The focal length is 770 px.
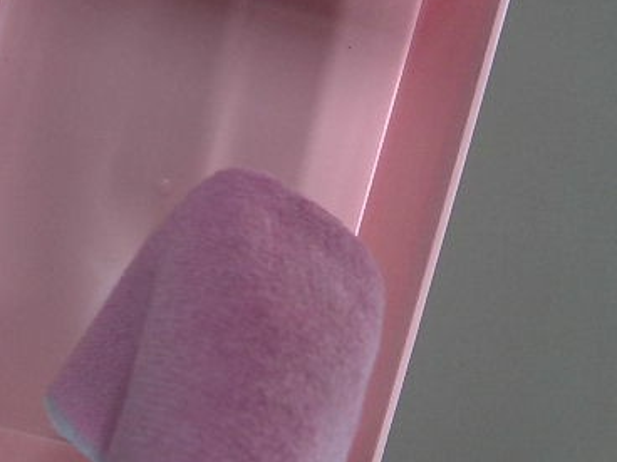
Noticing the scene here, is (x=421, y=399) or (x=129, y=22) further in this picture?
(x=421, y=399)

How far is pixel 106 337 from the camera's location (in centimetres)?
25.1

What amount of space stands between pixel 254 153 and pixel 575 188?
18.7 centimetres

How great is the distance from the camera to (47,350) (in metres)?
0.421

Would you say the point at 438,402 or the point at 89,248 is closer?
the point at 89,248

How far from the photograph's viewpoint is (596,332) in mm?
475

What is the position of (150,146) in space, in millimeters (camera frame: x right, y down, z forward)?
(-87, -46, 417)

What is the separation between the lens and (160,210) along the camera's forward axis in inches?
16.65

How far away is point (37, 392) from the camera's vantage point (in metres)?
0.423

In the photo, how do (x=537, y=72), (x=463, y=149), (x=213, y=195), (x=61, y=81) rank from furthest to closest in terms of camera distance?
(x=537, y=72)
(x=61, y=81)
(x=463, y=149)
(x=213, y=195)

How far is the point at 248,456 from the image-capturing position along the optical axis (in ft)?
0.682

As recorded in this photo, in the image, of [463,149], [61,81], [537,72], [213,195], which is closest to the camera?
[213,195]

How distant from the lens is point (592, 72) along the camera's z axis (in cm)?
45.6

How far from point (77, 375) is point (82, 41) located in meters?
0.218

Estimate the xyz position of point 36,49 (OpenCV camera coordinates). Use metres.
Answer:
(-0.147, -0.098, 0.401)

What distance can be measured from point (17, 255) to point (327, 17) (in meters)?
0.215

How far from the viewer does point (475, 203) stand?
454 mm

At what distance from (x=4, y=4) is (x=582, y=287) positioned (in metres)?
0.363

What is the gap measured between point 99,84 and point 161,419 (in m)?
0.243

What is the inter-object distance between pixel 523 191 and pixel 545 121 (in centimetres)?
4.2

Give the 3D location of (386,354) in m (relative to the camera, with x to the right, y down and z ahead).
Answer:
(0.035, 0.057, 0.370)

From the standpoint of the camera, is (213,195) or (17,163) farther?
(17,163)

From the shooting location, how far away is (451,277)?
1.500 feet
